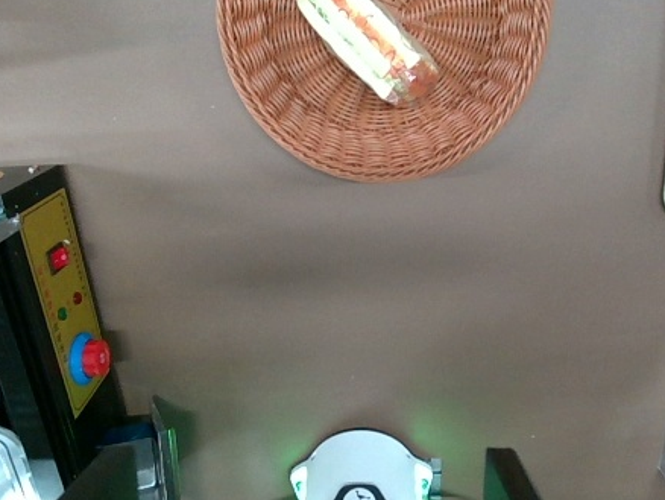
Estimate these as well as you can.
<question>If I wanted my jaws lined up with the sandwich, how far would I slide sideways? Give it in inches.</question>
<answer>right 0.7 inches</answer>
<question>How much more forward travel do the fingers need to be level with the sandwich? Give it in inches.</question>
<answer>13.8 inches</answer>
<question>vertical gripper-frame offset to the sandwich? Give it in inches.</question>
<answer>up 7.5 inches</answer>
